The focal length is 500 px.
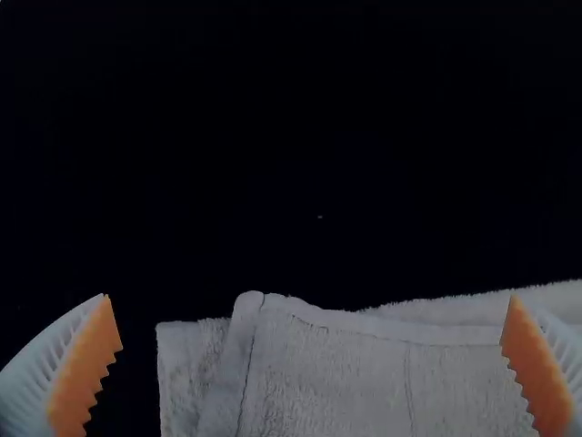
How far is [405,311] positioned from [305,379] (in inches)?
2.44

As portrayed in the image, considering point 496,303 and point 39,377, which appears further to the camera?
point 496,303

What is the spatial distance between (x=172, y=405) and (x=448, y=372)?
0.384ft

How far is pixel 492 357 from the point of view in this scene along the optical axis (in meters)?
0.21

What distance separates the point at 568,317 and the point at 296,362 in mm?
150

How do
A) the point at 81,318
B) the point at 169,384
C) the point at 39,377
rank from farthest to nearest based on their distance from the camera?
the point at 169,384, the point at 81,318, the point at 39,377

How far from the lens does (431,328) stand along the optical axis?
8.49 inches

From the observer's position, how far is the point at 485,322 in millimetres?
226

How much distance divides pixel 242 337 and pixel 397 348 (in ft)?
0.22

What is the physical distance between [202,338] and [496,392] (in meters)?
0.13

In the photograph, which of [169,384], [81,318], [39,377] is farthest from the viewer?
[169,384]

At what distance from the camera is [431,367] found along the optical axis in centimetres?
20.5

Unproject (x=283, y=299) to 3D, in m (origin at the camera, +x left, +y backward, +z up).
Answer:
(0.014, -0.204, -0.029)

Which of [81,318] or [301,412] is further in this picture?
[301,412]

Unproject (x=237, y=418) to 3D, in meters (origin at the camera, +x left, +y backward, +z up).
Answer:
(0.028, -0.161, -0.066)

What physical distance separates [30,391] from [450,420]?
17.0cm

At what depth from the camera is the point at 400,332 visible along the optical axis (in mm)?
211

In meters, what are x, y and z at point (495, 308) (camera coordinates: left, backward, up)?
(-0.088, -0.232, -0.040)

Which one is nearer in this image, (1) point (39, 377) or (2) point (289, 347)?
(1) point (39, 377)

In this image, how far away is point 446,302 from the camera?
230 millimetres

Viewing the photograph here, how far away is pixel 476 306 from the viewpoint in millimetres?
231

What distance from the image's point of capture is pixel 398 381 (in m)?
0.20

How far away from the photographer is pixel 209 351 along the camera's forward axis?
183 millimetres
